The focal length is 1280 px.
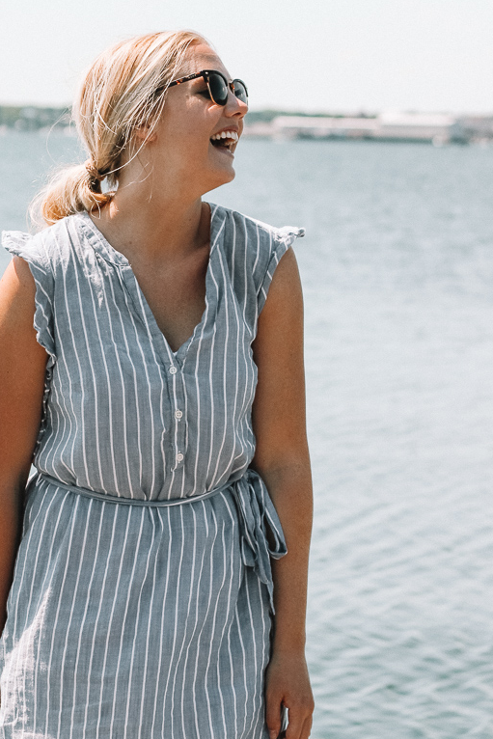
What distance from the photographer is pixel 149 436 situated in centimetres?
214

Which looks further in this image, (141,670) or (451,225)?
(451,225)

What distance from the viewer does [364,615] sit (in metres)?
7.38

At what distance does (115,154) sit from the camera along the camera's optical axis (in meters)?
2.29

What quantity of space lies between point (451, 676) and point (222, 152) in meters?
5.02

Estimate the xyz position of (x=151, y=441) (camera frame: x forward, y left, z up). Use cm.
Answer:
(214, 16, -12)

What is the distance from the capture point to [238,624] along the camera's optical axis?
228cm

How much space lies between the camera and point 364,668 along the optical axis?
675 cm

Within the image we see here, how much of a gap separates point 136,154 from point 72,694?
930 mm

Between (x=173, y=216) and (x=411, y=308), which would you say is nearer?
(x=173, y=216)

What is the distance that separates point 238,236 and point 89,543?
618 mm

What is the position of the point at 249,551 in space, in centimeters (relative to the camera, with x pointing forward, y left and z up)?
(229, 0, -32)

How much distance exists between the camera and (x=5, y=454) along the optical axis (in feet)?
7.22

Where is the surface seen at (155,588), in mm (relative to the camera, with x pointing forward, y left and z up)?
(2160, 152, -367)

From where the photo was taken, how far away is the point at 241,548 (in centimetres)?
228

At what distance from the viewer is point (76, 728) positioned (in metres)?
2.16

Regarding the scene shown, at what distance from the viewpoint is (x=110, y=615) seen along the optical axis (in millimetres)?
2143

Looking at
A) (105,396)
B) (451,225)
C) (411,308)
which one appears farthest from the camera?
(451,225)

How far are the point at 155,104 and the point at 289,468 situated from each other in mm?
699

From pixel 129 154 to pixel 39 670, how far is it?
91 centimetres

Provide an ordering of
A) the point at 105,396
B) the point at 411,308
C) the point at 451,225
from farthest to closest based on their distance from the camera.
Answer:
the point at 451,225, the point at 411,308, the point at 105,396

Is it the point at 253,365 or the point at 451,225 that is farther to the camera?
the point at 451,225

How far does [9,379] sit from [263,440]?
490mm
